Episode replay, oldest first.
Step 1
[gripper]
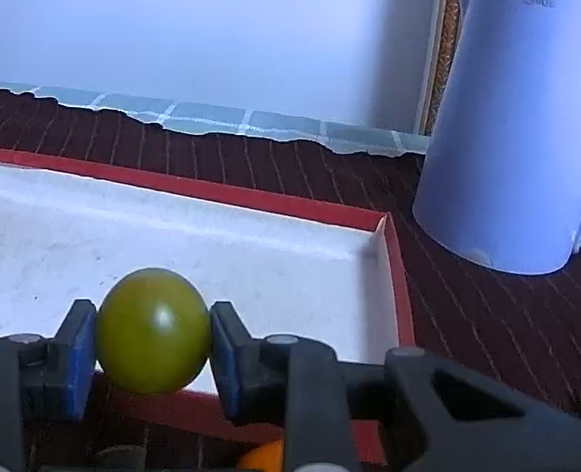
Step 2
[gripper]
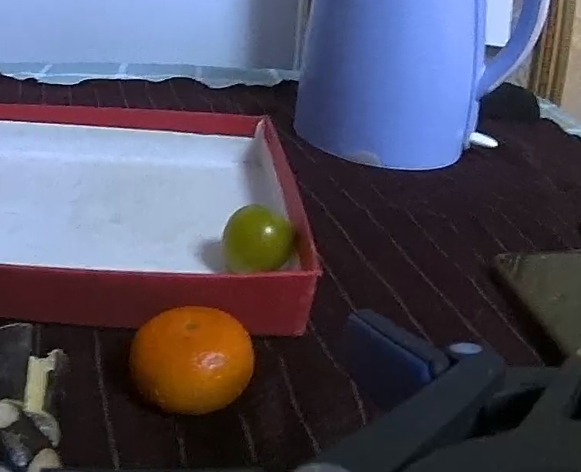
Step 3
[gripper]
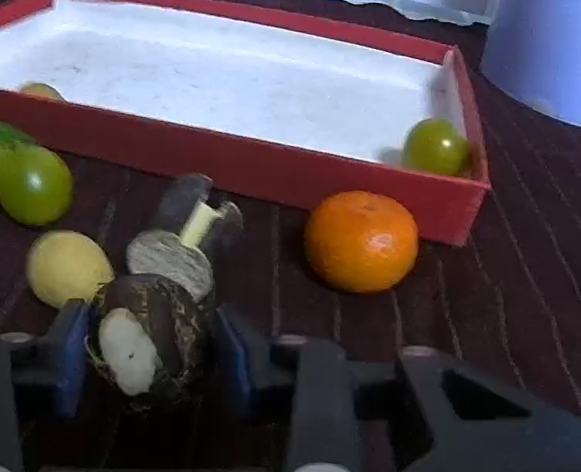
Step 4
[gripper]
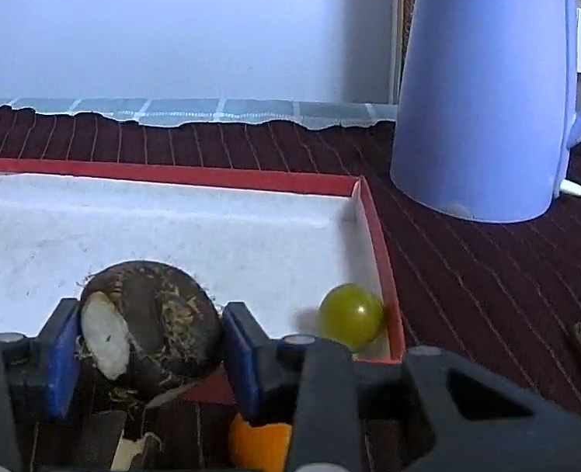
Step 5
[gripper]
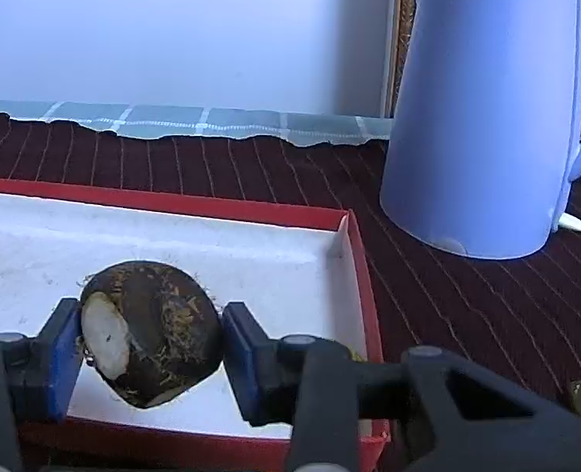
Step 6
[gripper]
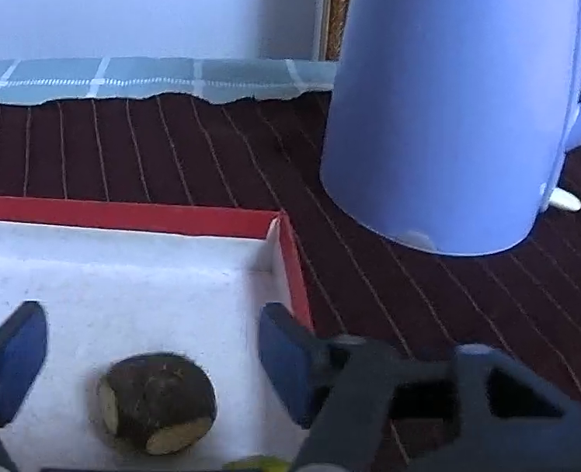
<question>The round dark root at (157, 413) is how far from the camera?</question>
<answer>Estimated at 18.5 cm.</answer>
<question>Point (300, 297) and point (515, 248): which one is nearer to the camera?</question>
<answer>Point (300, 297) is closer to the camera.</answer>
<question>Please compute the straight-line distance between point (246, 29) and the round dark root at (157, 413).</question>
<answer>64.0 cm or so.</answer>
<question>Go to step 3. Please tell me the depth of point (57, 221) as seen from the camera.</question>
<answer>Depth: 23.0 cm.</answer>
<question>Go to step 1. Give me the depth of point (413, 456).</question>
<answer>7.4 cm from the camera.</answer>
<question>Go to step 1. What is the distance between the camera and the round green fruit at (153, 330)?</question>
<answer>12.4 cm, roughly.</answer>
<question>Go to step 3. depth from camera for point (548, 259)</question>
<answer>Point (548, 259) sits about 26.0 cm away.</answer>
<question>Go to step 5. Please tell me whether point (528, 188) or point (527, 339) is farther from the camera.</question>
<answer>My answer is point (528, 188).</answer>
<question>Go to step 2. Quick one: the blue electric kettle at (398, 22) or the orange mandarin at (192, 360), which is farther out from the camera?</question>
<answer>The more distant is the blue electric kettle.</answer>
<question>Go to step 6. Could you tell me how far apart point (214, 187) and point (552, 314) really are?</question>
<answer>~21.1 cm</answer>
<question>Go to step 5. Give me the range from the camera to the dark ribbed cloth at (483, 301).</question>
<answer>About 36.2 cm from the camera.</answer>
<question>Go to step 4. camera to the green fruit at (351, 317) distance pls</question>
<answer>Maybe 27.7 cm.</answer>
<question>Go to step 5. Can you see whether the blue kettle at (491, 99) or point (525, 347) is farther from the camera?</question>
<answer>The blue kettle at (491, 99), by depth.</answer>
